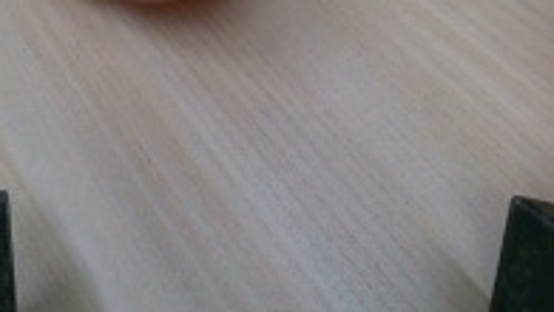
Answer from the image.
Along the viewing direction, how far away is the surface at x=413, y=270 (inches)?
Approximately 4.3 inches.

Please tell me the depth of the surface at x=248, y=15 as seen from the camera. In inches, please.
Approximately 5.4 inches.

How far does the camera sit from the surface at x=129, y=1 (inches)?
Approximately 5.4 inches.

